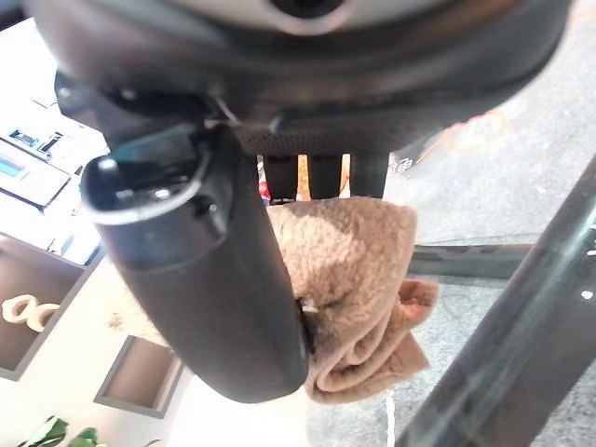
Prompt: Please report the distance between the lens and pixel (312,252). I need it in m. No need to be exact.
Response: Estimated at 0.08 meters.

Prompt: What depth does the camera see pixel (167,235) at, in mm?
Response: Estimated at 49 millimeters.

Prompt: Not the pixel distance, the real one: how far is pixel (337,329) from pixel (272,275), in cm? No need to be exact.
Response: Best guess: 3 centimeters.

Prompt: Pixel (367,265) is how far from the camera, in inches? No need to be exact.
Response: Approximately 3 inches.

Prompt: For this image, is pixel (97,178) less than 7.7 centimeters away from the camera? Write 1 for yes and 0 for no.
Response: 1

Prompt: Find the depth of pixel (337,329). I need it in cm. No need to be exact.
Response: The depth is 8 centimeters.

